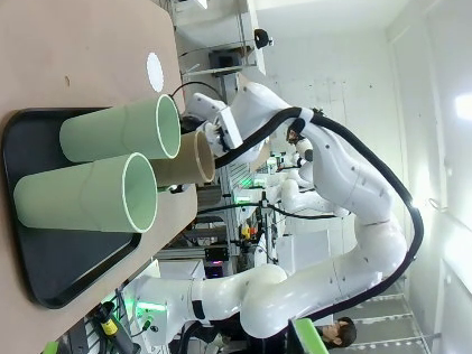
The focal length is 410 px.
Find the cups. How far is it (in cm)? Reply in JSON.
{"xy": [110, 130], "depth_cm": 53.2}
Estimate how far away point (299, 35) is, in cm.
462.8
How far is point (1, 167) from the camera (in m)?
0.453
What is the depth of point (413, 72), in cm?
412.9
